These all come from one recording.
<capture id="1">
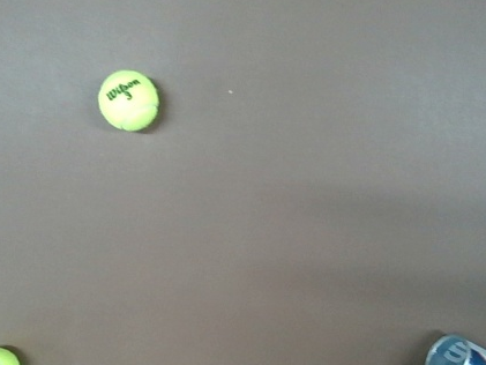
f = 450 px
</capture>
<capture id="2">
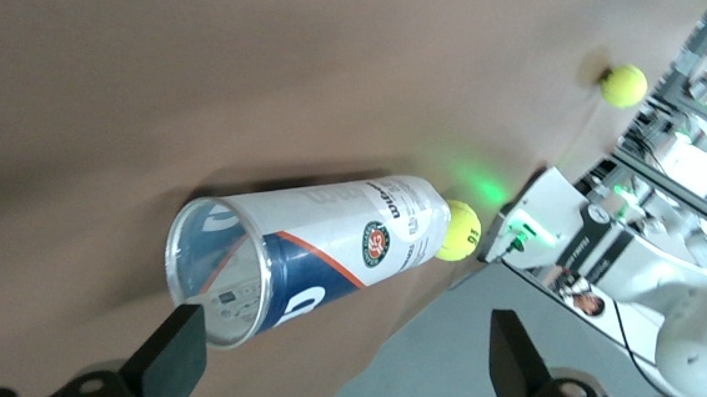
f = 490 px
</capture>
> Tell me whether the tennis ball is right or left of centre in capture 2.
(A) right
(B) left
(A)
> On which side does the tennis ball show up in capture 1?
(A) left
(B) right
(A)
